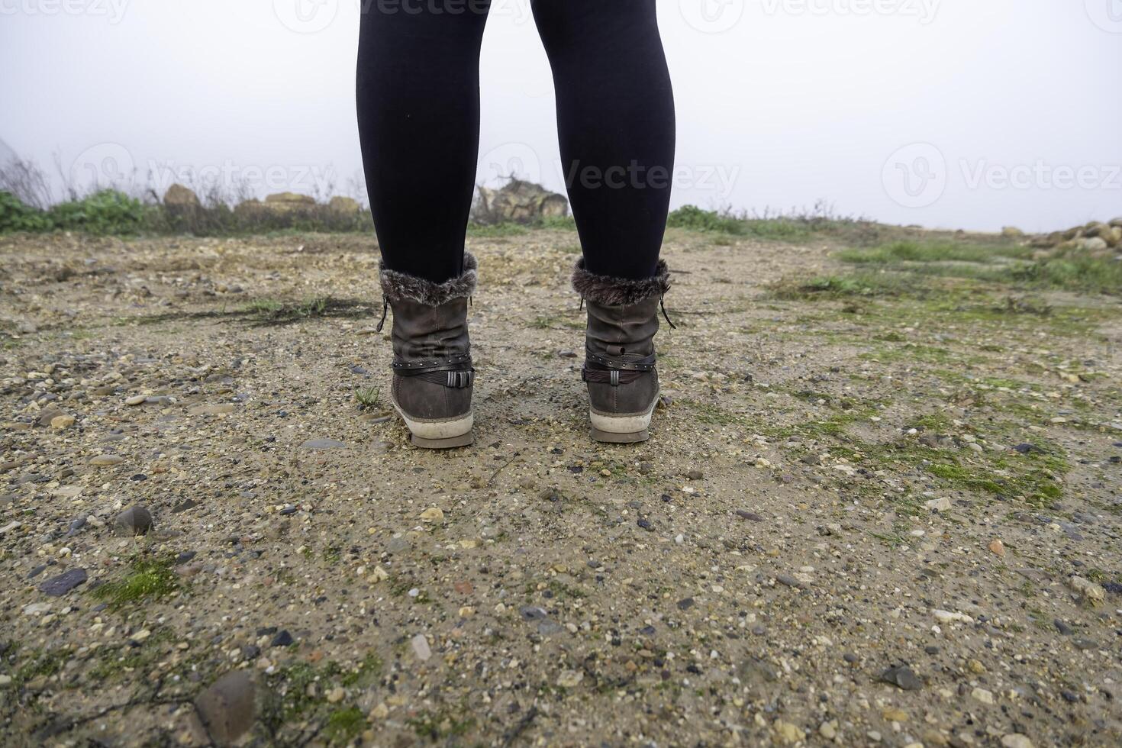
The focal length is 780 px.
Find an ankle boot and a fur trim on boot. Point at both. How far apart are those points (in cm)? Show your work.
Ankle boot: pixel (432, 355), depth ~ 102.3 cm
Fur trim on boot: pixel (429, 287), depth ~ 100.1 cm
Offset in the image plane ~ 8.5 cm
Depth offset = 102.3 - 100.1 = 2.2 cm
Straight-line distance = sqrt(offset in the image plane**2 + depth offset**2) = sqrt(8.5**2 + 2.2**2) = 8.8 cm
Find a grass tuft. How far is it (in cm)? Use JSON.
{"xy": [140, 583], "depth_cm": 80.2}
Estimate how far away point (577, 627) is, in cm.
76.7
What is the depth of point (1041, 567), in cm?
84.7
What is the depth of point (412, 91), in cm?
90.2
